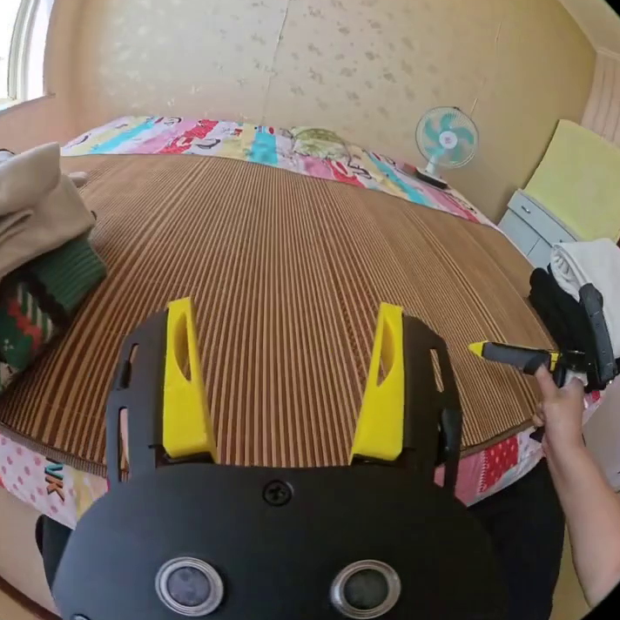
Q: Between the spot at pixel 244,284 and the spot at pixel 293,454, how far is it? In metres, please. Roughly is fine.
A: 0.26 metres.
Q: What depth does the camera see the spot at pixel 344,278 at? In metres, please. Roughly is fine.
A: 0.46 metres.
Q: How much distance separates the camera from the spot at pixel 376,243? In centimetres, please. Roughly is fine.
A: 60 centimetres.
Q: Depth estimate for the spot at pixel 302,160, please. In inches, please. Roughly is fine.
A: 40 inches.
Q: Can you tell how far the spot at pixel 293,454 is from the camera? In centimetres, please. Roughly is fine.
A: 23 centimetres.
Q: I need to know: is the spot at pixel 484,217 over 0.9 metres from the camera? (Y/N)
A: Y.
